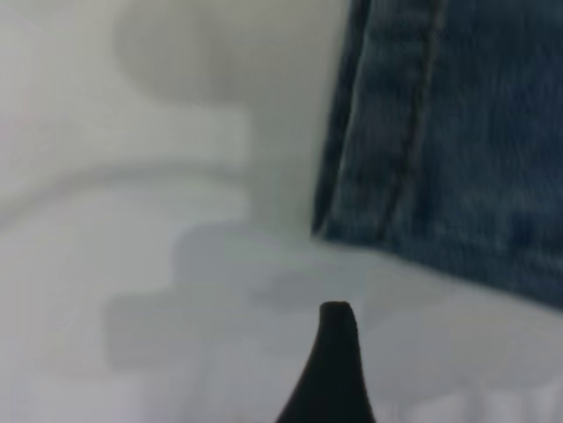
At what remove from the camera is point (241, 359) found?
14.3cm

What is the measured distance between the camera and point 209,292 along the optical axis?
0.140m

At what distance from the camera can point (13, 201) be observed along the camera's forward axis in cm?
13.4

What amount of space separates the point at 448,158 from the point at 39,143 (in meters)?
0.100

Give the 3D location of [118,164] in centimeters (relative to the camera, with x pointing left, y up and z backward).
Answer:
(4.2, 1.3, -13.3)

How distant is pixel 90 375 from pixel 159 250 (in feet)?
0.126

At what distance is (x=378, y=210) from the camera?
0.135m

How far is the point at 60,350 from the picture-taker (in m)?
0.141

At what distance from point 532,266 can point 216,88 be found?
9.1 centimetres

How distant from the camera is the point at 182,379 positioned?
0.470 ft

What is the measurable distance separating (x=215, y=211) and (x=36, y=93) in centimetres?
5.1

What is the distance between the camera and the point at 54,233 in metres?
0.135

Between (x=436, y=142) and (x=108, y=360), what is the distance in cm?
10.0

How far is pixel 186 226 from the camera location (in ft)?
0.448

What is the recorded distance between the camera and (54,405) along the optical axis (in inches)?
5.63

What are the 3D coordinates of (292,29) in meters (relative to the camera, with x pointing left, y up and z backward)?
(-0.001, 0.045, -0.129)

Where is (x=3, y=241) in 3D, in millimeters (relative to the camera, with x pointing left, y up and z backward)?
(71, -6, -135)
